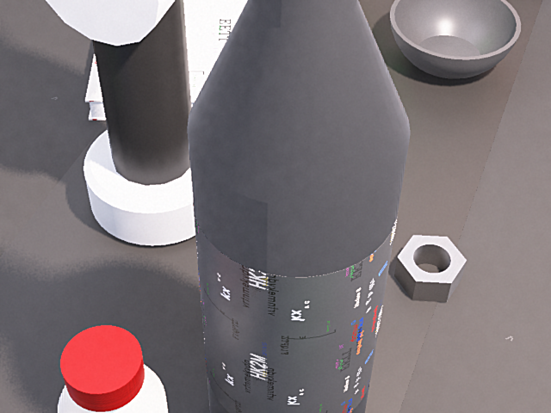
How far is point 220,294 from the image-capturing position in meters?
0.340

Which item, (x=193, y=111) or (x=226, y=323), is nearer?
(x=193, y=111)

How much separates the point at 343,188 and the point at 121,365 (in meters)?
0.114

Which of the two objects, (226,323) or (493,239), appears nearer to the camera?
(226,323)

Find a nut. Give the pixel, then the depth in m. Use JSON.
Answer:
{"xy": [433, 255], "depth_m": 0.506}

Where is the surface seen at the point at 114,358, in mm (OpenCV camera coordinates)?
(-60, 57, 341)

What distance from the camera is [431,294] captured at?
48.9cm

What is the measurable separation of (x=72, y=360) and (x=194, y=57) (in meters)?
0.309

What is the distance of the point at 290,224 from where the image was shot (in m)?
0.294

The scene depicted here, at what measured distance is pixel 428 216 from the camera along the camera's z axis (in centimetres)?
53.6

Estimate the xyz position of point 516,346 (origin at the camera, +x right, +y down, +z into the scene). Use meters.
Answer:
(0.125, 0.073, 0.476)

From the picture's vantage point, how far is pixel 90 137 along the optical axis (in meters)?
0.579

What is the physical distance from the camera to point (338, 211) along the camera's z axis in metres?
0.292

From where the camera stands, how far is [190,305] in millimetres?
490

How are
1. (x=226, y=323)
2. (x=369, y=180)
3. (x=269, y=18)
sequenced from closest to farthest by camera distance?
(x=269, y=18)
(x=369, y=180)
(x=226, y=323)

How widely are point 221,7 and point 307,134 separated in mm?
389

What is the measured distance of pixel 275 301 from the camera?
12.80 inches

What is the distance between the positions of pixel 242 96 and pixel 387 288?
0.800 ft
